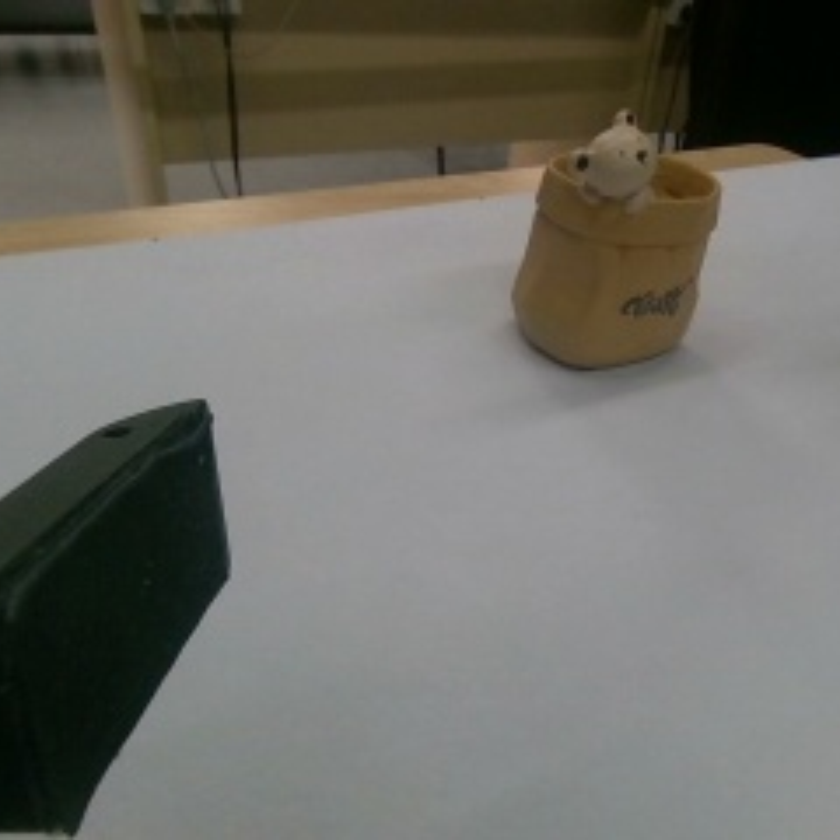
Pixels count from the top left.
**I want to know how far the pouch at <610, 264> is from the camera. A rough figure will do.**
31 centimeters

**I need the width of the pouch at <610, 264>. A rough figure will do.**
8 centimeters

